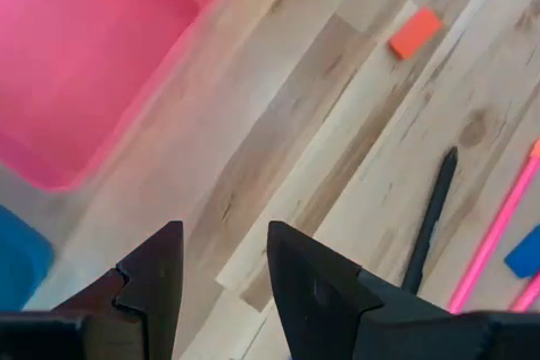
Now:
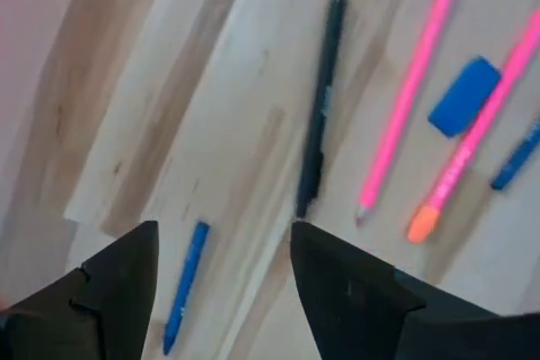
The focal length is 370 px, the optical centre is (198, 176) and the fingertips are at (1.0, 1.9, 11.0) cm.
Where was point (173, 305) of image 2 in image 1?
out of view
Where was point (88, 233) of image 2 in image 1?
[230, 297]
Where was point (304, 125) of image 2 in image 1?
[409, 246]
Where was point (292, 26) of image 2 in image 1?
[413, 170]
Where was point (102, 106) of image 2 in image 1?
[264, 200]
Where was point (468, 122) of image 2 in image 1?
[536, 270]
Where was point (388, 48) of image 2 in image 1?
[479, 200]
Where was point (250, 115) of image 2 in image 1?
[371, 230]
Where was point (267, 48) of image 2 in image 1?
[392, 182]
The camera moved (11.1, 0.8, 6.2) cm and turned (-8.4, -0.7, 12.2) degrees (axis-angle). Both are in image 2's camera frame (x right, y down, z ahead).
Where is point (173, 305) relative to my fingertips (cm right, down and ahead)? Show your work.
Match in image 1: out of view, so can't triangulate
Depth ≈ 23.4 cm
Right of the camera = (x − centre x) × depth / focal length = (173 − 198) × 23.4 / 370 = -1.6 cm
Down from the camera = (y − centre y) × depth / focal length = (305 − 176) × 23.4 / 370 = 8.2 cm
Offset = (right, down, depth) − fingertips = (-1.6, 8.2, 23.4) − (1.0, 1.9, 11.0) = (-2.6, 6.3, 12.4) cm
If I closed now, would that point be between the fingertips? no
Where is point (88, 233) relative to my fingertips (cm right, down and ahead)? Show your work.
Match in image 1: (230, 297)
Lens distortion: small
Without the rotation = (230, 297) rotated by (8.4, 0.7, -12.2) degrees = (252, 230)
Disparity in x = 252 − 88 = 164 px
Pixels from centre = 252 − 198 = 54 px
Depth = (focal length × move right − pixels from centre × move ahead) / disparity = (370 × 11.1 − 54 × 6.2) / 164 = (4107 − 334.8) / 164 = 3772.2 / 164 = 23.0 cm
Right of the camera = (x − centre x) × depth / focal length = (88 − 198) × 23.0 / 370 = -6.8 cm
Down from the camera = (y − centre y) × depth / focal length = (233 − 176) × 23.0 / 370 = 3.5 cm
Offset = (right, down, depth) − fingertips = (-6.8, 3.5, 23.0) − (1.0, 1.9, 11.0) = (-7.8, 1.6, 12.0) cm
If I closed now, would that point be between the fingertips? no
